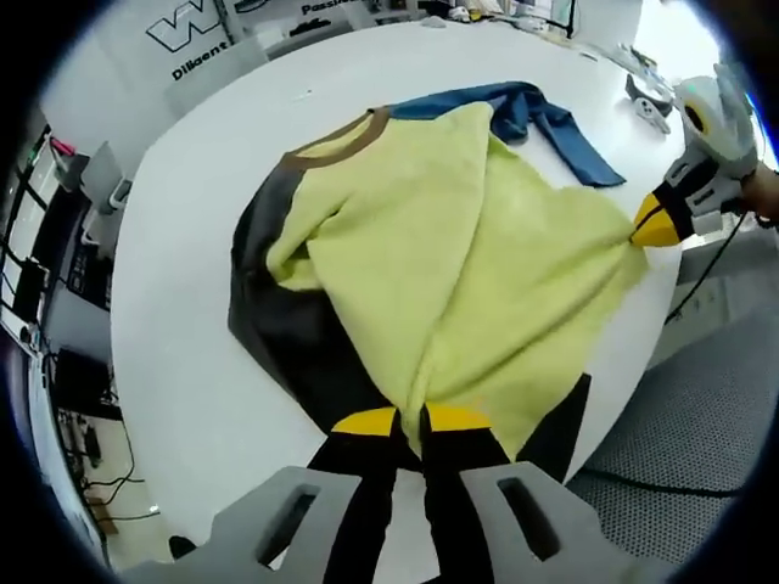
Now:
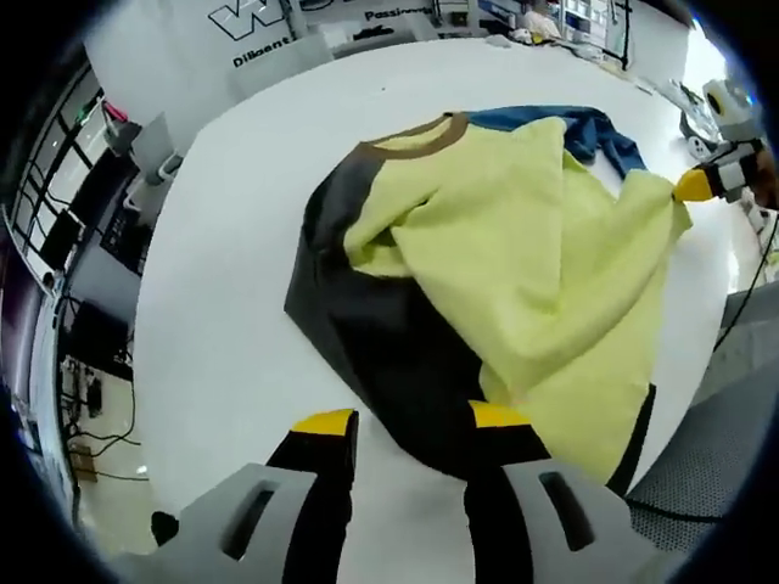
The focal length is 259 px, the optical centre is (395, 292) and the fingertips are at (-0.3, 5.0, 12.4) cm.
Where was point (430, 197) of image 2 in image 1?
[340, 207]
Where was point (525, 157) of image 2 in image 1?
[443, 151]
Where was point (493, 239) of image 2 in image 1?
[401, 245]
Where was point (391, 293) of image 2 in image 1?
[309, 306]
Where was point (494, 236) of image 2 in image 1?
[403, 242]
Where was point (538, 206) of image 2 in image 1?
[453, 203]
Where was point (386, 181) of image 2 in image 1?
[307, 193]
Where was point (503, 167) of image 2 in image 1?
[418, 164]
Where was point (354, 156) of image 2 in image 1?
[278, 170]
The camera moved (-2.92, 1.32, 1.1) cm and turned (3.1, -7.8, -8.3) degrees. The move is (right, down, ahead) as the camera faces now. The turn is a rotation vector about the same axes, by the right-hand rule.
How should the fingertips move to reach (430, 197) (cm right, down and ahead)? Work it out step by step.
Match in image 1: (340, 207)
Lens distortion: too large to triangulate
Depth: about 18.4 cm
Right of the camera: about 2.6 cm
Down from the camera: about -7.1 cm
From the fingertips = (right, down, depth) - fingertips = (2.6, -7.1, 18.4) - (-0.3, 5.0, 12.4) = (2.9, -12.1, 6.0) cm
If I closed now, would that point be between the fingertips? no
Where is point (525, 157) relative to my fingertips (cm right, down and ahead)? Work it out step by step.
Match in image 1: (443, 151)
Lens distortion: too large to triangulate
Depth: about 17.6 cm
Right of the camera: about 10.9 cm
Down from the camera: about -11.3 cm
From the fingertips = (right, down, depth) - fingertips = (10.9, -11.3, 17.6) - (-0.3, 5.0, 12.4) = (11.2, -16.3, 5.2) cm
If I closed now, would that point be between the fingertips? no
